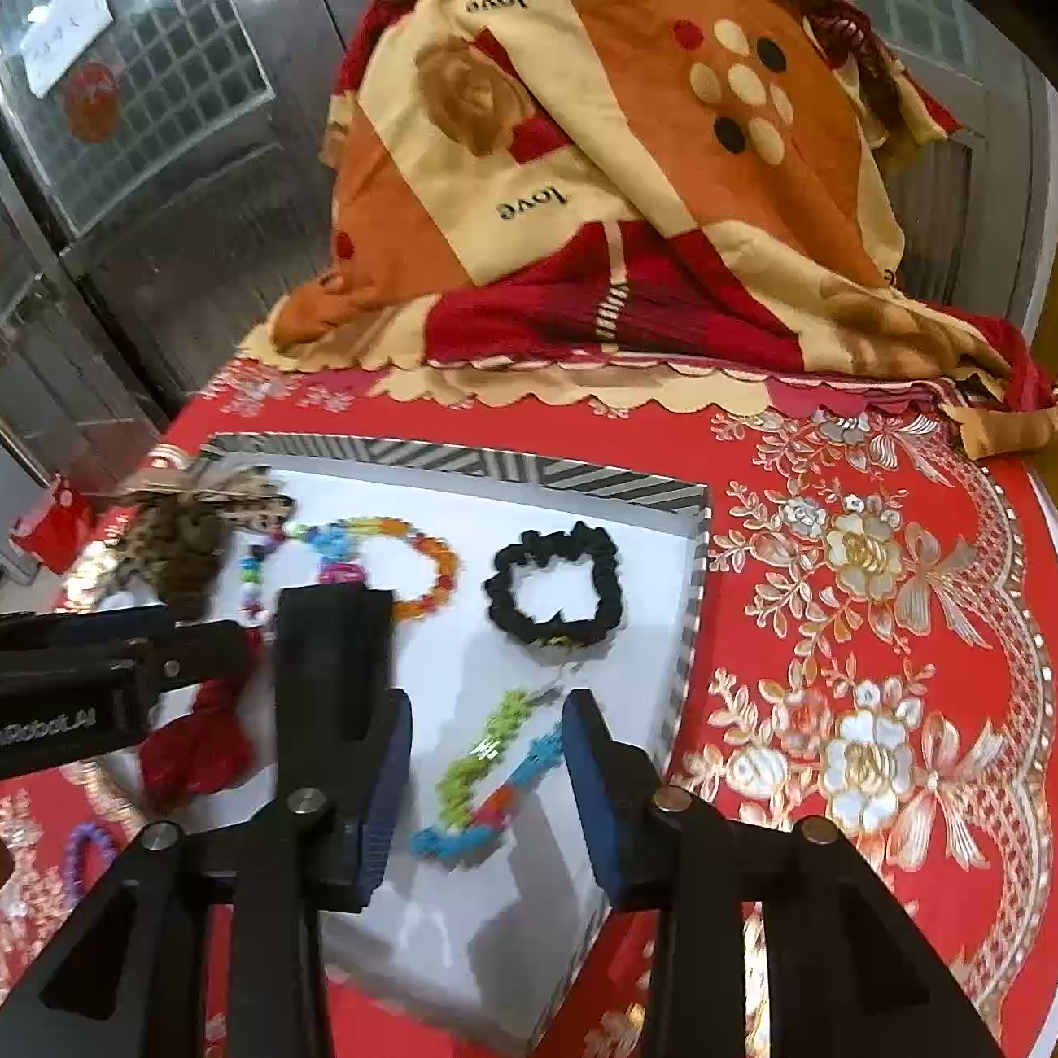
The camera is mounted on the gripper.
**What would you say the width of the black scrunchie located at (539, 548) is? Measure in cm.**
5.8 cm.

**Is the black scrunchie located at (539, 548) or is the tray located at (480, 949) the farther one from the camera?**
The black scrunchie.

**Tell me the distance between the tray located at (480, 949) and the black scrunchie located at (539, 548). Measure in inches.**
6.8 in.

